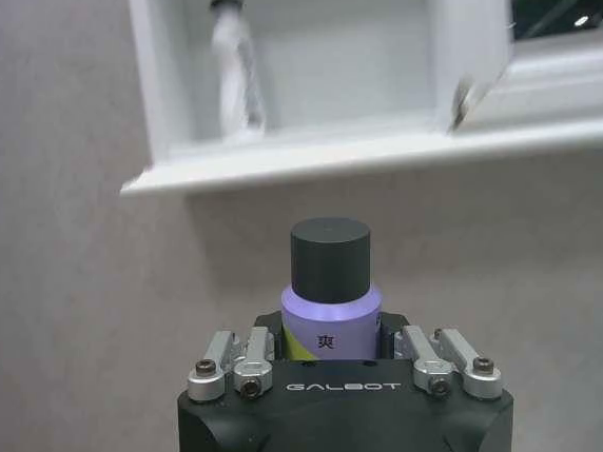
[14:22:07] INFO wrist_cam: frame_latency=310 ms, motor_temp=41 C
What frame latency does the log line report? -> 310 ms
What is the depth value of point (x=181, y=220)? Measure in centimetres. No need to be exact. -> 47 cm
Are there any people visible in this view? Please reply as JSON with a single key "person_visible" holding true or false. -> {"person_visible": false}
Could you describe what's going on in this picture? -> A black gripper with silver-grey linkages holds a purple container with a black cap in front of a plain grey wall. Above it is a white shelf or cabinet with a blurry white bottle inside. Part of a white frame with a dark area shows at the upper right.
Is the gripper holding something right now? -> Yes, it is holding a purple container with a black cap.
